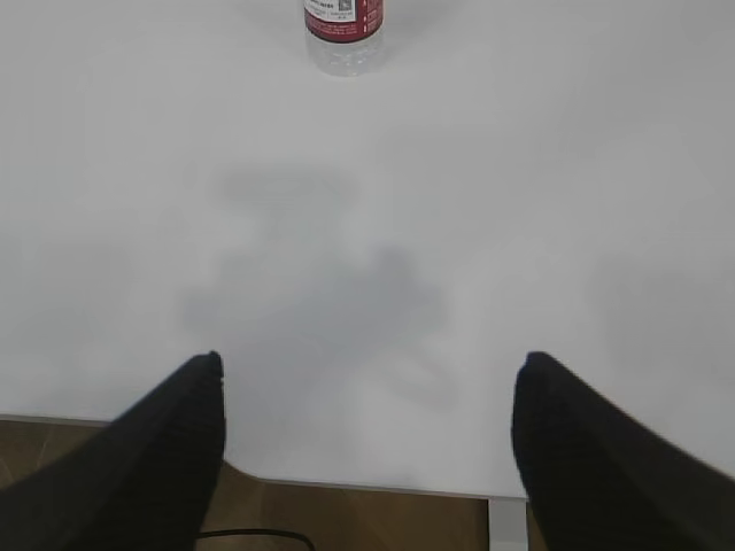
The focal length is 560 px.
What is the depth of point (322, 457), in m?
0.317
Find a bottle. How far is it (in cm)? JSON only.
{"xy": [346, 35], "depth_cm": 42.5}
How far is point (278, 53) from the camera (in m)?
0.477
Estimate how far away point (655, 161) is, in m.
0.416
